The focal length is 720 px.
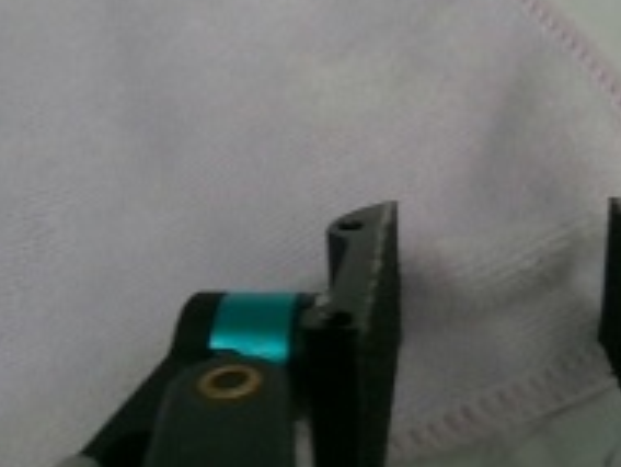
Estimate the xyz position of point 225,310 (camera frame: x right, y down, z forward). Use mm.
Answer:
(-9, 9, 83)

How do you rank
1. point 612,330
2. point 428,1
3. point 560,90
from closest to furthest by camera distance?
point 612,330, point 560,90, point 428,1

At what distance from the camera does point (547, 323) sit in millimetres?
90

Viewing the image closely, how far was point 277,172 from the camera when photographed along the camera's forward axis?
12.5 centimetres

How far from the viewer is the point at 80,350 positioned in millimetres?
107

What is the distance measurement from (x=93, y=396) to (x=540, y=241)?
2.51 inches

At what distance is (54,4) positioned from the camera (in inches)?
5.87

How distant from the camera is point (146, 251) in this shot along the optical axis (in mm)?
125

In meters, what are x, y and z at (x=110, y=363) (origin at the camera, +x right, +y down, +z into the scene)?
(-0.027, 0.018, 0.103)

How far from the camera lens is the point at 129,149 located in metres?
0.13

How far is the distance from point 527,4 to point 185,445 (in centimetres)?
10.1

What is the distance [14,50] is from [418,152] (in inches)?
3.22

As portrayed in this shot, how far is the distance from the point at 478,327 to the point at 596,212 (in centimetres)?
2.3

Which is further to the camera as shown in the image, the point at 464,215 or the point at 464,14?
the point at 464,14

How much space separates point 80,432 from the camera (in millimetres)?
101

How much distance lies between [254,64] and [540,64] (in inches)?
2.04

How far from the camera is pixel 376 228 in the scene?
8.7 cm

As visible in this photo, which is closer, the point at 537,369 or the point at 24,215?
the point at 537,369

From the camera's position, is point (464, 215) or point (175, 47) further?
point (175, 47)

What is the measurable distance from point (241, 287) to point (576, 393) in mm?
49

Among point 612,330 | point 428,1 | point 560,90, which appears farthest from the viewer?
point 428,1

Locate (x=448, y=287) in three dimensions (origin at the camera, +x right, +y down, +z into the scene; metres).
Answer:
(0.019, 0.007, 0.095)

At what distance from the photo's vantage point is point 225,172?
5.02 inches
